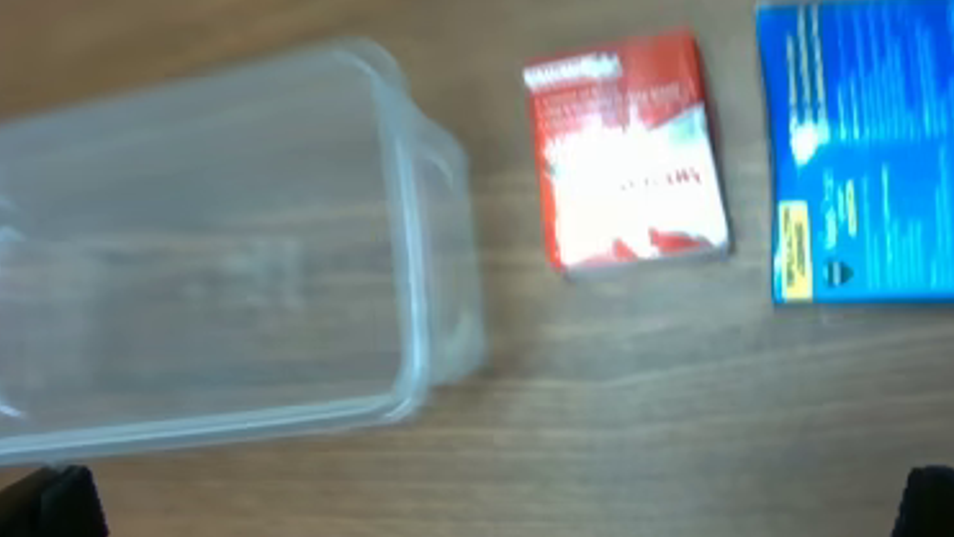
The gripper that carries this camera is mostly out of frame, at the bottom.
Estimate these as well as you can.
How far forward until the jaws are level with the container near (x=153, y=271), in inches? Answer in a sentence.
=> In the pointing direction, the distance still to close between the jaws and the container near (x=153, y=271) is 12 inches.
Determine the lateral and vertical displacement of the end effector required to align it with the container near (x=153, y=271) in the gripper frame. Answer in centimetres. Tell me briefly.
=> It's 17 centimetres left and 14 centimetres down.
